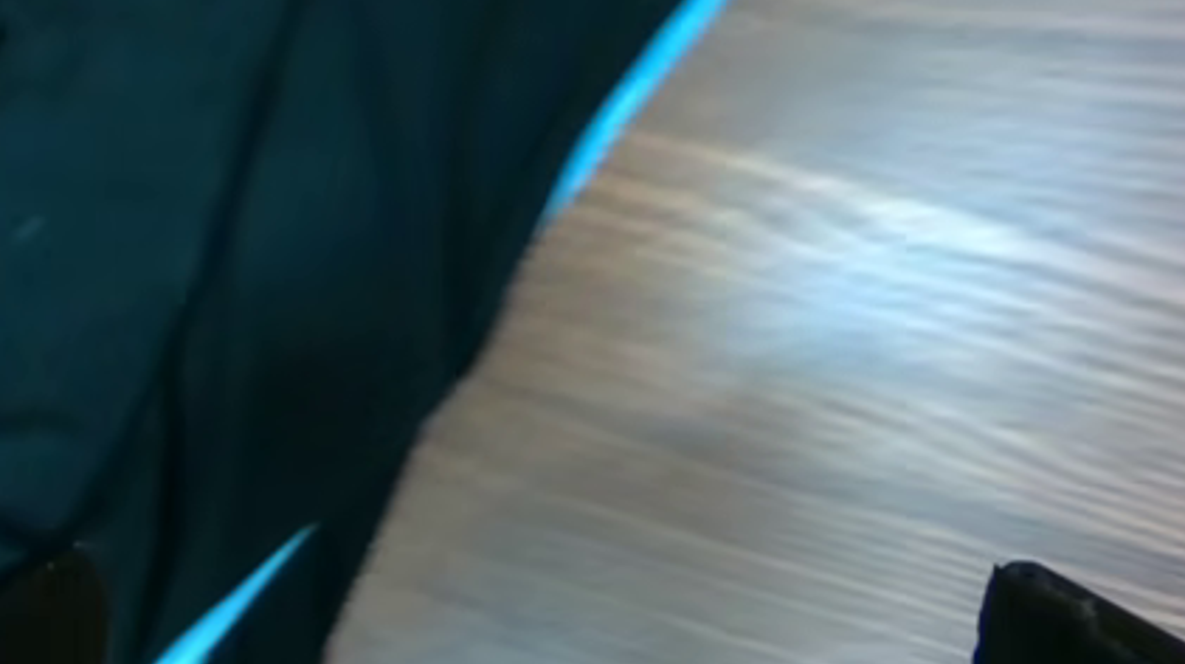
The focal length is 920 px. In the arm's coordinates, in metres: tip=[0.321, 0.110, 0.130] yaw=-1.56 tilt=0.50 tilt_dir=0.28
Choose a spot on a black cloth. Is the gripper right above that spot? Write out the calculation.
Black cloth: at (142, 43)
Spot straight below the gripper: (623, 416)
Gap right in the image ≈ -0.119 m
Gap up in the image ≈ 0.092 m
Image right, in the arm's axes = (cos(yaw), sin(yaw)) = (cos(-1.56), sin(-1.56)) = (0.011, -1.000)
Image up, in the arm's axes = (-sin(yaw), cos(yaw)) = (1.000, 0.011)
Move = gap right × image right + gap up × image up = -0.119 × (0.011, -1.000) + 0.092 × (1.000, 0.011) = (0.091, 0.120) m
Goal = tip + move = (0.321, 0.110) + (0.091, 0.120) = (0.412, 0.230) m
Length of the move = √(0.091² + 0.120²) = 0.151 m
Lined up (within 0.02 m)? 0.151 ≥ 0.02, so no
